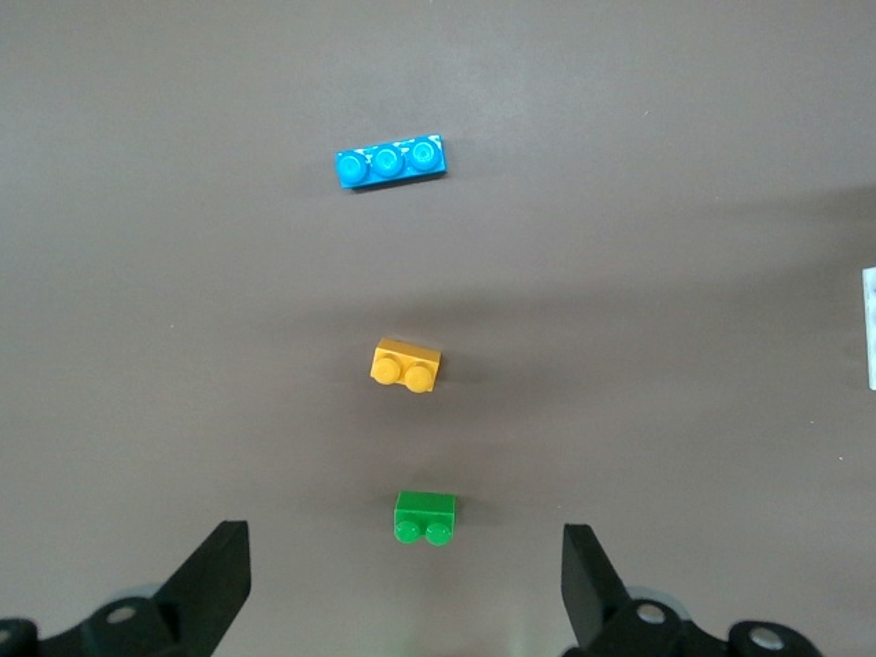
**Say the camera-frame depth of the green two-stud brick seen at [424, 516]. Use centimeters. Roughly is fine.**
55

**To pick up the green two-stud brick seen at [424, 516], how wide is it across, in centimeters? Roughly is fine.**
6

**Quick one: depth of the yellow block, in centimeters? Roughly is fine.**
51

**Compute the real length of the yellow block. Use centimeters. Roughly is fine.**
6

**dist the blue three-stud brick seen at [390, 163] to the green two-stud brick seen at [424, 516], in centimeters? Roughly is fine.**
35

